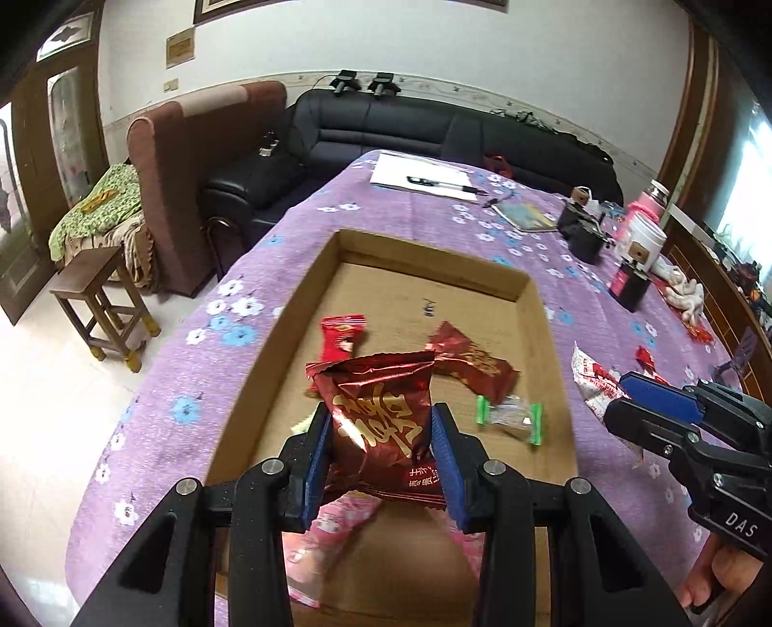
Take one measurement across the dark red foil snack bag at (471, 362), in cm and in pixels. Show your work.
Real size: about 2.8 cm
Edges: (459, 380), (481, 348)
Size in the image = sqrt((481 - 459)^2 + (380 - 348)^2) = 39 px
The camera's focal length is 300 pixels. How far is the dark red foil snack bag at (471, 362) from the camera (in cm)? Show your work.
Depth = focal length * real size / size in the image = 300 * 2.8 / 39 = 21.5 cm
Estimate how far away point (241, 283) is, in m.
0.253
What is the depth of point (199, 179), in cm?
96.3
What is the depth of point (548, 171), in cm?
116.2
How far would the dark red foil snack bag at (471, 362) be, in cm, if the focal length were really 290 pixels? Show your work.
Depth = focal length * real size / size in the image = 290 * 2.8 / 39 = 20.8 cm
